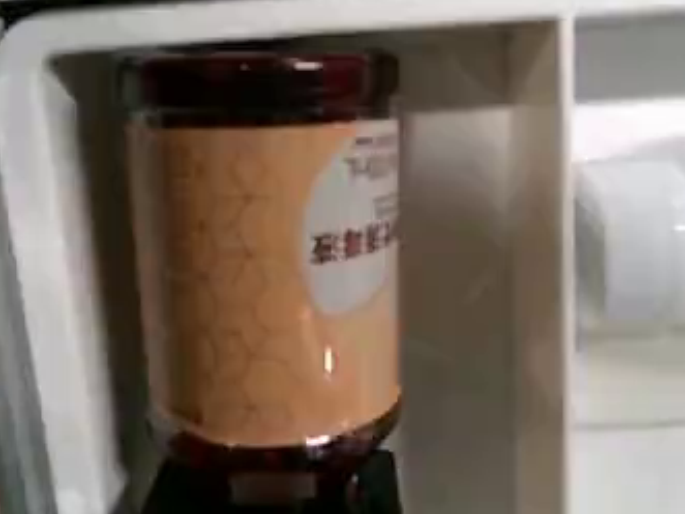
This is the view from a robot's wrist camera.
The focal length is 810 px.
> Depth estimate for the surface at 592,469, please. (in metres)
0.173 m
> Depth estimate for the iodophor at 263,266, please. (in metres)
0.109 m
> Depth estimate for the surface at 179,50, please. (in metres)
0.117 m
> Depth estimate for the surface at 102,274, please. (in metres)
0.130 m
